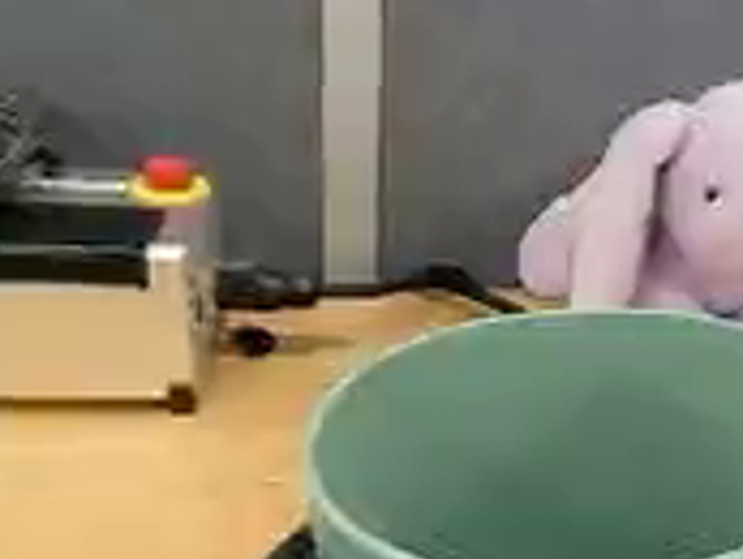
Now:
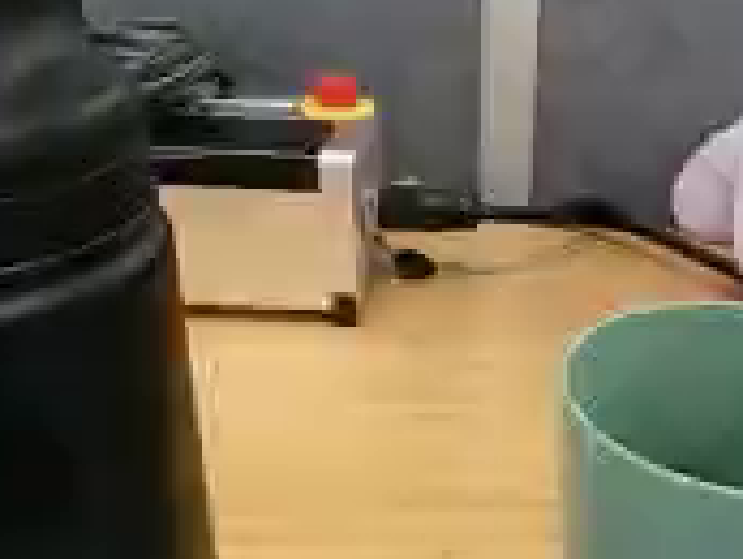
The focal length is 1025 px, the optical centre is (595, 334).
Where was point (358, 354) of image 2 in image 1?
[197, 442]
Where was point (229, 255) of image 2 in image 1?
[61, 351]
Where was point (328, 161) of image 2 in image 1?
[157, 256]
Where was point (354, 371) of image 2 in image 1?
[193, 460]
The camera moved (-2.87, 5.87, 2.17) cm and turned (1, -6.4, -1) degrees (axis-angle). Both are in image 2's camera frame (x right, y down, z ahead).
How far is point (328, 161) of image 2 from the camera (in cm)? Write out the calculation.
In image 1: (157, 256)
Lens distortion: small
Without the rotation = (157, 256) rotated by (-1, 6.4, 1) degrees = (288, 270)
Shift in y = 270 - 161 = 109 px
Pixels from centre = 270 - 334 = -64 px
Depth = (focal length × move down - pixels from centre × move ahead) / shift = (1025 × 5.87 - (-64) × 2.17) / 109 = (6016.75 - (-138.88)) / 109 = 6155.63 / 109 = 56.5 cm
